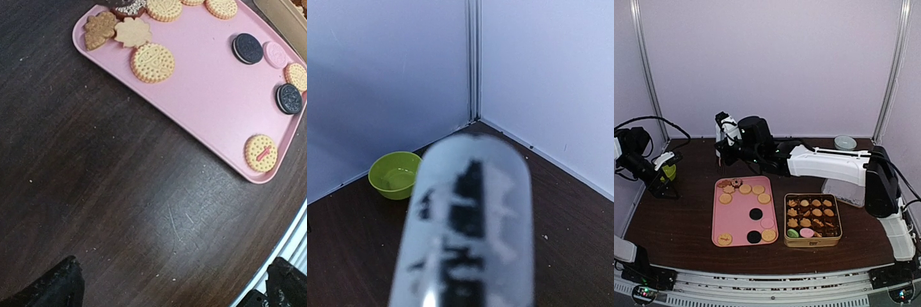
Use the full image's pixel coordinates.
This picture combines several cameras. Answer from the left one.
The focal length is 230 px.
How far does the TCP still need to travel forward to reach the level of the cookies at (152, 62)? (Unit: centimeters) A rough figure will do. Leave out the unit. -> 19
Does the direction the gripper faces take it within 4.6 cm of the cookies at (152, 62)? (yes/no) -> no
